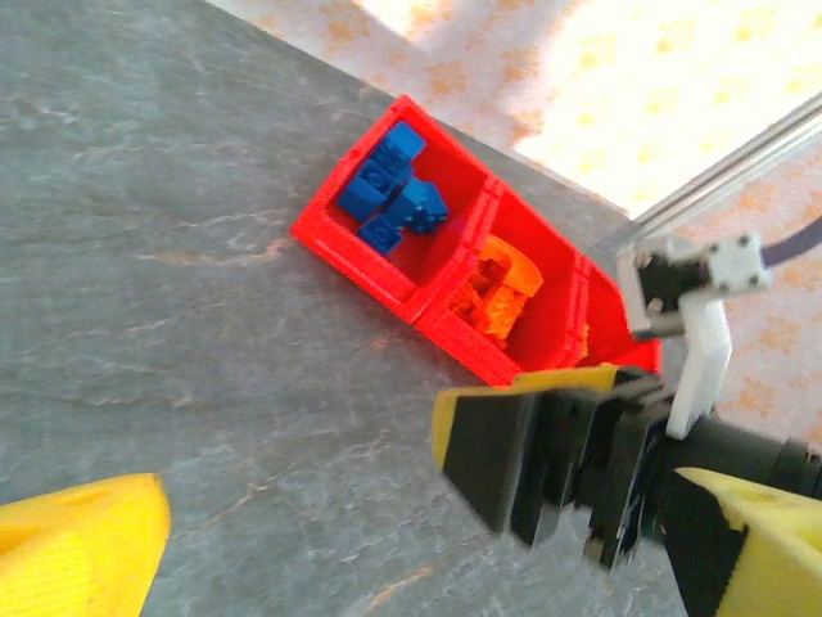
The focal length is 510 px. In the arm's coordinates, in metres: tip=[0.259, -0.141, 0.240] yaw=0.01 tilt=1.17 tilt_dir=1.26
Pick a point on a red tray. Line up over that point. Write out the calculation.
Red tray: at (360, 270)
Spot straight below the gripper: (141, 599)
Offset right in the image ~ 0.088 m
Offset up in the image ~ 0.225 m
Image right, in the arm's axes = (cos(yaw), sin(yaw)) = (cos(0.01), sin(0.01)) = (1.000, 0.010)
Image up, in the arm's axes = (-sin(yaw), cos(yaw)) = (-0.010, 1.000)
Move = offset right * image right + offset up * image up = 0.088 * (1.000, 0.010) + 0.225 * (-0.010, 1.000) = (0.086, 0.226) m
New position = tip + move = (0.259, -0.141) + (0.086, 0.226) = (0.345, 0.085) m
Length of the move = sqrt(0.086**2 + 0.226**2) = 0.242 m
Lined up before moving (within 0.02 m)? 0.242 >= 0.02, so no
